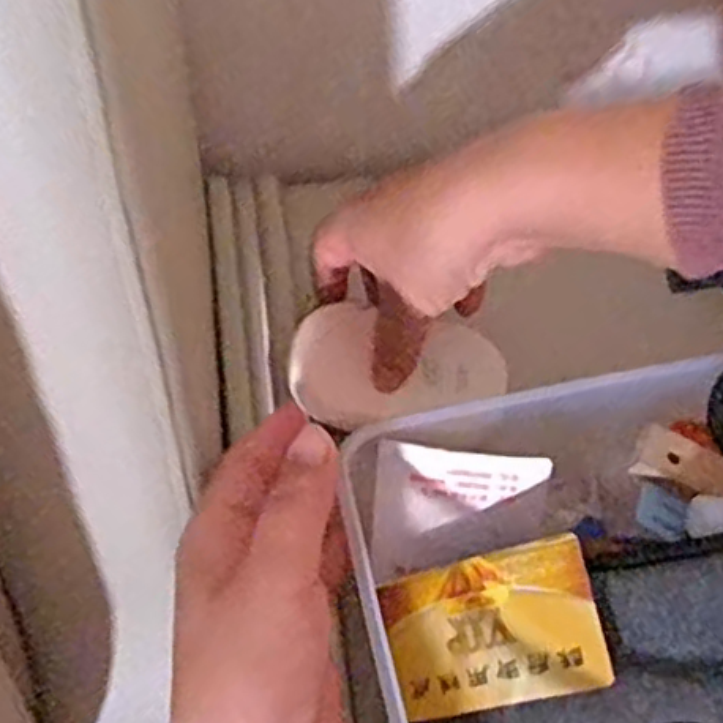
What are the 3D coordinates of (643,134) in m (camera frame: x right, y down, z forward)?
(0.100, -0.080, 0.346)

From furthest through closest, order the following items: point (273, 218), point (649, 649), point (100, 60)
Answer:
point (273, 218)
point (649, 649)
point (100, 60)

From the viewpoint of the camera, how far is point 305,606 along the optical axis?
0.307m

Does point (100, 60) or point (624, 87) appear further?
point (624, 87)

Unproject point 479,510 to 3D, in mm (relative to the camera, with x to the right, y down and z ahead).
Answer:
(46, 59, 368)

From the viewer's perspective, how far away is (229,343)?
1.651ft

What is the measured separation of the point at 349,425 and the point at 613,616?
0.164 metres

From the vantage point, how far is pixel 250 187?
1.868 ft

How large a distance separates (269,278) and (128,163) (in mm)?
244

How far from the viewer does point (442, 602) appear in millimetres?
350

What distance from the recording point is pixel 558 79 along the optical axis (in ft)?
1.888

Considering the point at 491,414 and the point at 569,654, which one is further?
the point at 491,414

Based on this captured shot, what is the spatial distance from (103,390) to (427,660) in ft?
0.508

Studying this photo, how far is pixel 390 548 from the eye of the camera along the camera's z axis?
1.265 ft

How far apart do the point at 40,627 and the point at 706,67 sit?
1.602ft

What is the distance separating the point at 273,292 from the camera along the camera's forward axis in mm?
515

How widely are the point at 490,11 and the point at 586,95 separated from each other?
0.088 meters

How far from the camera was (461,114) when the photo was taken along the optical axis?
22.53 inches

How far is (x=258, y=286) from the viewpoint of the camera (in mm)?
525

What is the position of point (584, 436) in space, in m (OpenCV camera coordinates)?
(0.088, 0.030, 0.370)

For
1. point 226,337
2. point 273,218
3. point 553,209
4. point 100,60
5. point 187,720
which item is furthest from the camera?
point 273,218

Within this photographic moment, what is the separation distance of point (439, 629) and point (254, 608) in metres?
0.088
